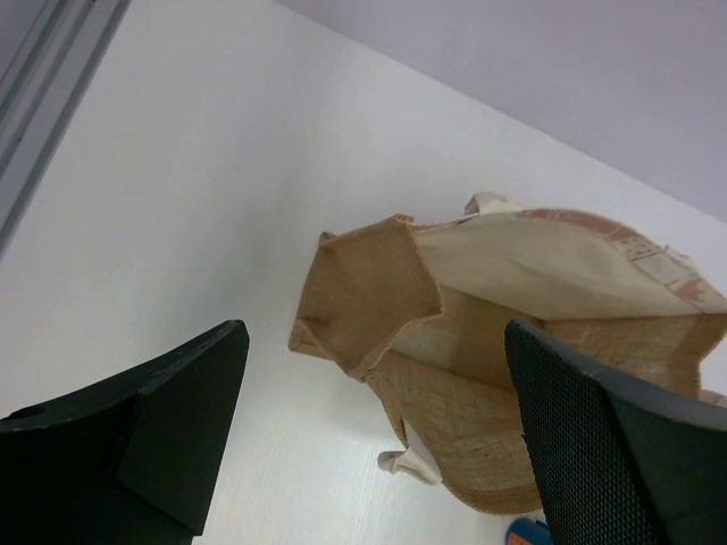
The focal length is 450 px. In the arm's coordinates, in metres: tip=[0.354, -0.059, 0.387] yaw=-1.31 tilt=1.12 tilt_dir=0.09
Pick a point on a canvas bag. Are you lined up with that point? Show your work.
Canvas bag: pixel (410, 301)
Spot straight below the gripper: (261, 359)
Error right in the picture ≈ 0.082 m
Error up in the picture ≈ 0.037 m
Picture right, in the arm's axes = (cos(yaw), sin(yaw)) = (cos(-1.31), sin(-1.31)) = (0.258, -0.966)
Picture up, in the arm's axes = (-sin(yaw), cos(yaw)) = (0.966, 0.258)
Move = error right × picture right + error up × picture up = 0.082 × (0.258, -0.966) + 0.037 × (0.966, 0.258) = (0.057, -0.070) m
Goal = tip + move = (0.354, -0.059) + (0.057, -0.070) = (0.411, -0.129) m
Distance to move = √(0.057² + (-0.070)²) = 0.090 m
Lined up (within 0.02 m)? 0.090 ≥ 0.02, so no
